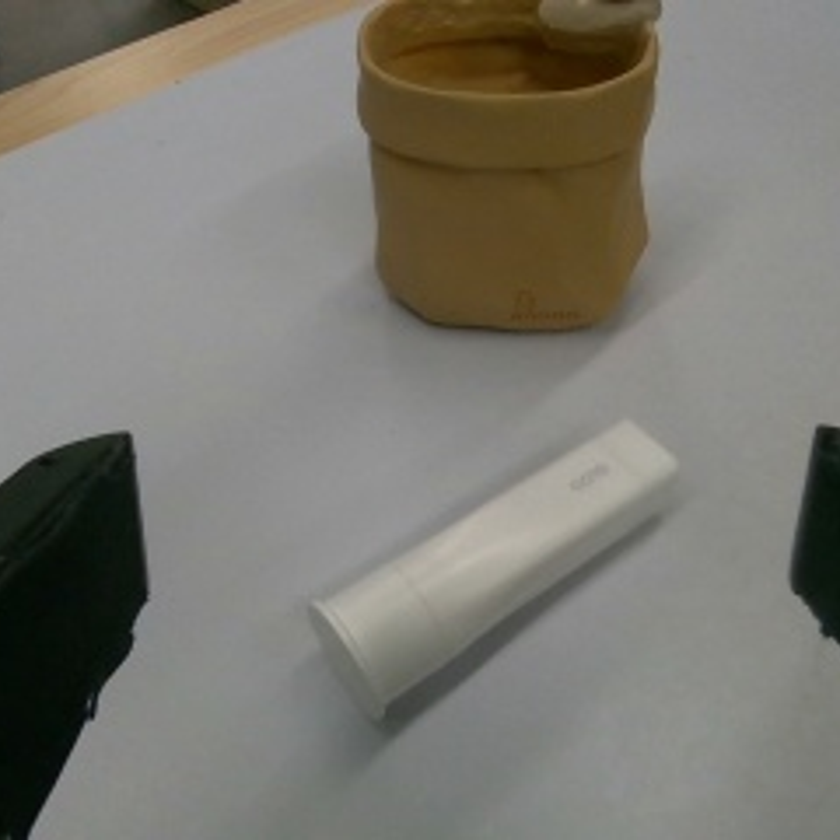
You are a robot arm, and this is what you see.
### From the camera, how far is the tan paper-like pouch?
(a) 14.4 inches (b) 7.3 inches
(b) 7.3 inches

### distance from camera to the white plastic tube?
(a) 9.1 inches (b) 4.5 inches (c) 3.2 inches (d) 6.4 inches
(d) 6.4 inches

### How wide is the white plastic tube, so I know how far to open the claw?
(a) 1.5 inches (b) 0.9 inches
(b) 0.9 inches

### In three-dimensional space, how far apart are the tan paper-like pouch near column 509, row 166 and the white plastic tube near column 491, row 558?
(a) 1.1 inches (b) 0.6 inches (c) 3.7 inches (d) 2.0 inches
(c) 3.7 inches

